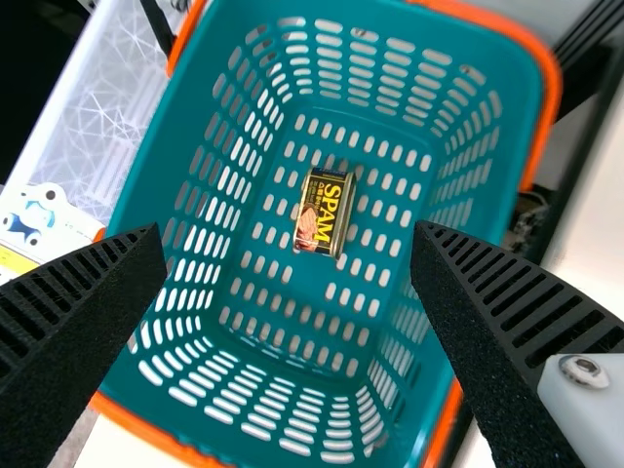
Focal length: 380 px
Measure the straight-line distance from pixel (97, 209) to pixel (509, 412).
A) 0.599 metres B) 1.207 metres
A
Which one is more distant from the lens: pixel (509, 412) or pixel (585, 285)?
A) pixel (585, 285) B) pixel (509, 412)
A
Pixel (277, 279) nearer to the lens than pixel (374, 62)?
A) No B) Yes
A
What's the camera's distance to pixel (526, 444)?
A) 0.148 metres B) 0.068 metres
B
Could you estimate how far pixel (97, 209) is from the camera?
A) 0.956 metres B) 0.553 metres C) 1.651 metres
B
